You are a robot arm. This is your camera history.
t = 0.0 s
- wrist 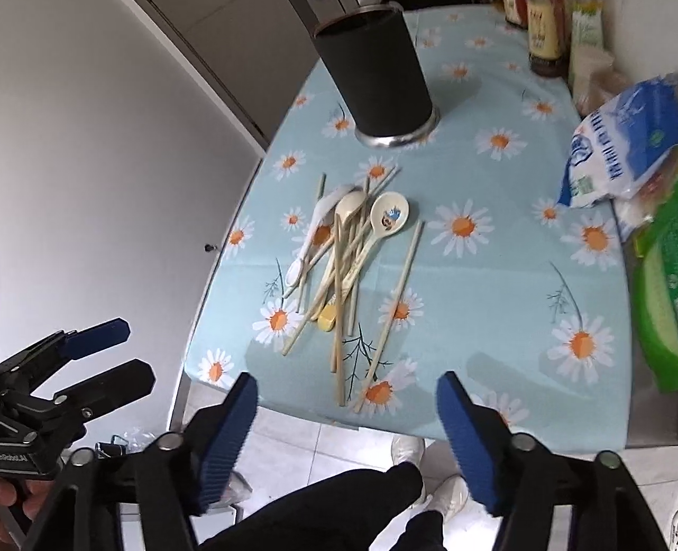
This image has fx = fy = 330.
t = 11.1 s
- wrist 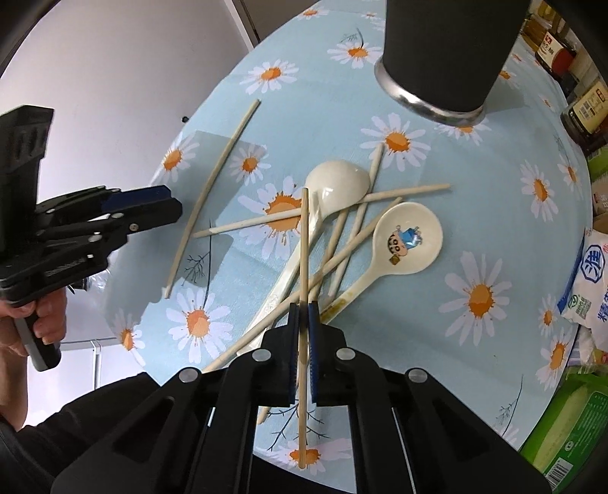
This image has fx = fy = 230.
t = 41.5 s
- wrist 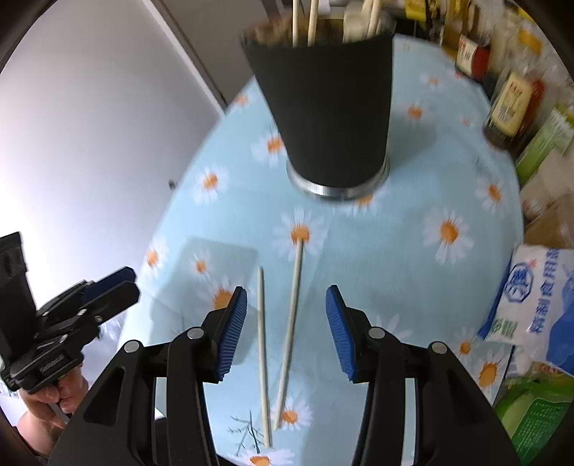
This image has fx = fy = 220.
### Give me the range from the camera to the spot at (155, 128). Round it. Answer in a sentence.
From the viewpoint of this photo, the spot at (155, 128) is 113cm away.

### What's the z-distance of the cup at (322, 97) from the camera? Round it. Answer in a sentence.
The range from the camera to the cup at (322, 97) is 11cm.

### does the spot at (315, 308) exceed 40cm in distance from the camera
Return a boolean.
false

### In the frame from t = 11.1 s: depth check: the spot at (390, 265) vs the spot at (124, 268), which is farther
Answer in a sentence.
As for the spot at (390, 265) and the spot at (124, 268), the farther away is the spot at (124, 268).

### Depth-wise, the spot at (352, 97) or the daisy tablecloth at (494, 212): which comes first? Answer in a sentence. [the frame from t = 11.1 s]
Of the spot at (352, 97) and the daisy tablecloth at (494, 212), the shallower in depth is the daisy tablecloth at (494, 212).

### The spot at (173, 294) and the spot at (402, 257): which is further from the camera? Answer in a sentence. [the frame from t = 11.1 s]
Between the spot at (173, 294) and the spot at (402, 257), the more distant from the lens is the spot at (173, 294).

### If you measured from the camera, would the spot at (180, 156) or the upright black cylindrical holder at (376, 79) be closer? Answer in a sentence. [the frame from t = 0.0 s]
Between the spot at (180, 156) and the upright black cylindrical holder at (376, 79), the one more in the foreground is the upright black cylindrical holder at (376, 79).

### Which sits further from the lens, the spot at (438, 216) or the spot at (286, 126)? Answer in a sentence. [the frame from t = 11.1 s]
Of the spot at (286, 126) and the spot at (438, 216), the camera is farther from the spot at (286, 126).

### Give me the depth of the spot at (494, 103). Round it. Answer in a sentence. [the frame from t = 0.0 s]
Looking through the camera, the spot at (494, 103) is about 36cm away.

